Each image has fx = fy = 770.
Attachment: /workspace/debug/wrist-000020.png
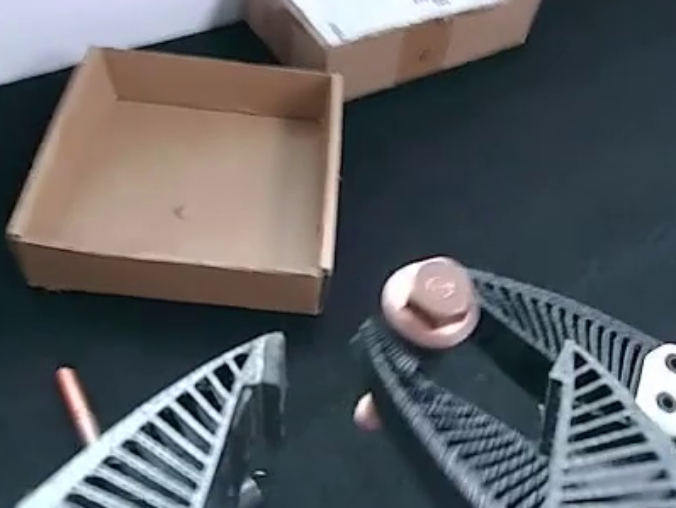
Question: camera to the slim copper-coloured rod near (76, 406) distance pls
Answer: 35.5 cm

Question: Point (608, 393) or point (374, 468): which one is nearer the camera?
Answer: point (608, 393)

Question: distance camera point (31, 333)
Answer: 38.0 cm

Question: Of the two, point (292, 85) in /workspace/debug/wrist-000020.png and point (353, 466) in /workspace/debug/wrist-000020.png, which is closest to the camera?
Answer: point (353, 466) in /workspace/debug/wrist-000020.png

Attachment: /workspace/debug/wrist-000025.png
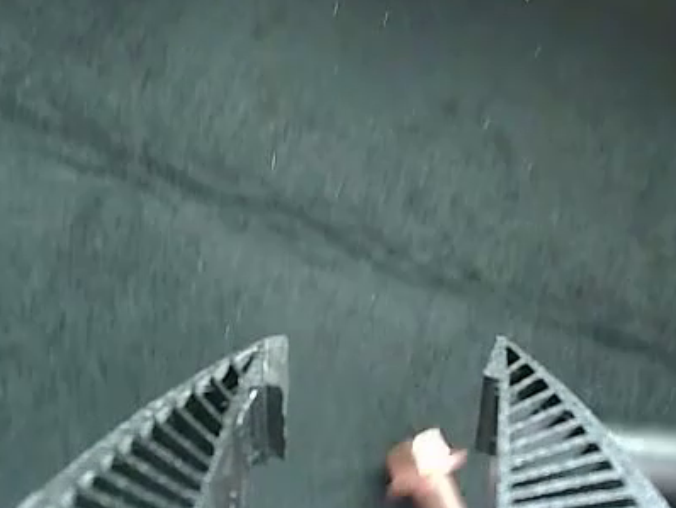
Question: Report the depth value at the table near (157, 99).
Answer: 22.5 cm

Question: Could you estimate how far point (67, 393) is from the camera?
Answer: 18.1 cm

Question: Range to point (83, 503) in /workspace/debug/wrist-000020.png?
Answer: 9.0 cm

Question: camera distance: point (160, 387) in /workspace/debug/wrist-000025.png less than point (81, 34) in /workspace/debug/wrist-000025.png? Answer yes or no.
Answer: yes

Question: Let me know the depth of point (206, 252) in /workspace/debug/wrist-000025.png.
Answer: 20.5 cm

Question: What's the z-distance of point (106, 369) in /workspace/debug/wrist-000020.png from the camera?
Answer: 37.4 cm

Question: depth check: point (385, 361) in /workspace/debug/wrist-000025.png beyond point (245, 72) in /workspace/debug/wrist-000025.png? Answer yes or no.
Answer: no

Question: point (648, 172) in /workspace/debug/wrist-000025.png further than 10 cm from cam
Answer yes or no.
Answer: yes

